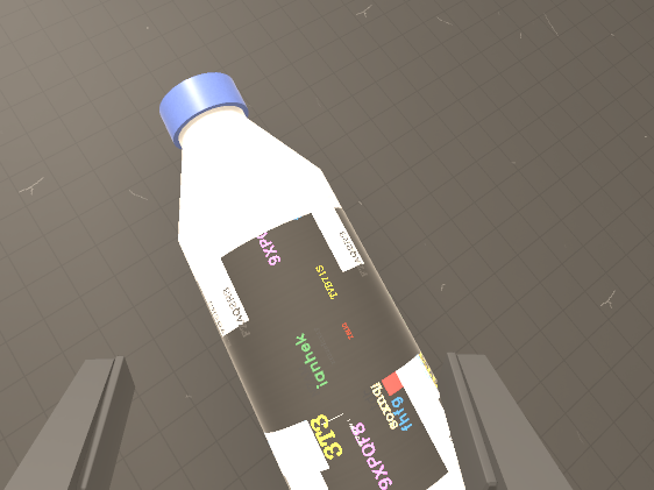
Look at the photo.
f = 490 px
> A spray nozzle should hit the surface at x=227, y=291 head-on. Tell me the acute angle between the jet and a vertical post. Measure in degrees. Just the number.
50
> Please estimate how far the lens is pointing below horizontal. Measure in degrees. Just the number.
71
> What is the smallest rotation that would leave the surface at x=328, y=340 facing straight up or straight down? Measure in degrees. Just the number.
4
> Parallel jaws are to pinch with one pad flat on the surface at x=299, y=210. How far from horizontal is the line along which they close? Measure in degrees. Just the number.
73
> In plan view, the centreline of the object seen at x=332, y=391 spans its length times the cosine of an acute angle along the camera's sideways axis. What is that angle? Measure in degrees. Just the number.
62
